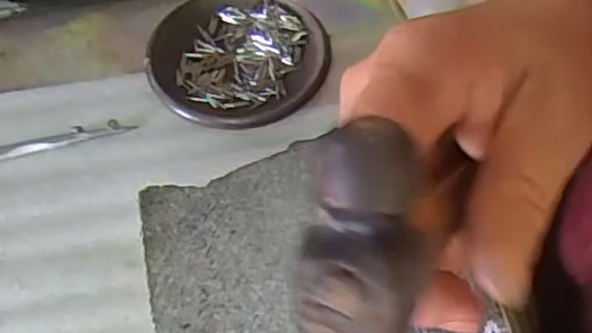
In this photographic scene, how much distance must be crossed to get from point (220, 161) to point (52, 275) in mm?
114

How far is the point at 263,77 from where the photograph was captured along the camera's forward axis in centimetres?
41.4

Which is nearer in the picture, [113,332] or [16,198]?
[113,332]

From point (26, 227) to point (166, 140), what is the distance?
0.095 metres

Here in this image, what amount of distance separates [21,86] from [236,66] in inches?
5.58

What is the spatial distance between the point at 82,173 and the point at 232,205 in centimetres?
12.2

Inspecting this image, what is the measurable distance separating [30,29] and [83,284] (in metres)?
0.201

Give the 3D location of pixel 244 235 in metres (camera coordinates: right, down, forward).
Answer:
(-0.024, 0.033, 0.301)

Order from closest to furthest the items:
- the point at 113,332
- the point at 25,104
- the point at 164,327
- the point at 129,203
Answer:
the point at 164,327 → the point at 113,332 → the point at 129,203 → the point at 25,104

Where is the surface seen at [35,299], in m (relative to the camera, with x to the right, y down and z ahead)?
(-0.141, 0.072, 0.343)

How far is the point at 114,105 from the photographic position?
409mm

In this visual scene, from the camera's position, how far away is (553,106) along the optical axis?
17.2 centimetres

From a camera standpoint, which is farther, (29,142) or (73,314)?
(29,142)

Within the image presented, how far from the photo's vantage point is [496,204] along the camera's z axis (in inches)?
6.17

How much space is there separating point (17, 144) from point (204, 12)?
0.489 feet

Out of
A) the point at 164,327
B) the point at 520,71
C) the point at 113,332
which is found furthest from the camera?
the point at 113,332

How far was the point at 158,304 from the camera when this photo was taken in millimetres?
284

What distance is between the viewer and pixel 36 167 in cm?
38.4

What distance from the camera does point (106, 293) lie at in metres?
0.345

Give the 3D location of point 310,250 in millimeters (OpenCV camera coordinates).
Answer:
(6, 39, 298)

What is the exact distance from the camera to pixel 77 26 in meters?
0.449

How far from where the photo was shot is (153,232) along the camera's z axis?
0.990ft

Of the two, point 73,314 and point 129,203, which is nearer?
point 73,314
